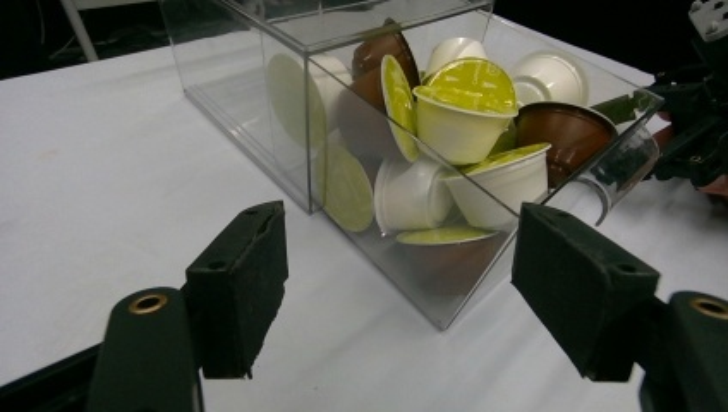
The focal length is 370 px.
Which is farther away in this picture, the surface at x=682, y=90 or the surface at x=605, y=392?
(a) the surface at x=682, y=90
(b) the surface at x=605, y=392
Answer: a
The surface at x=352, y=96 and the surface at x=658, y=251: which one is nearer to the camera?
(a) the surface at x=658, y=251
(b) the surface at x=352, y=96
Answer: b
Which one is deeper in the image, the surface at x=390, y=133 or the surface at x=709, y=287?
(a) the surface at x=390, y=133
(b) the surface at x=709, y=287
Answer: b
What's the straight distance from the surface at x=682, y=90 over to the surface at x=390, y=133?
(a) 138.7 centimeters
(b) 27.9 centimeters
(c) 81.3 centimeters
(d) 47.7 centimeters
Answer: b
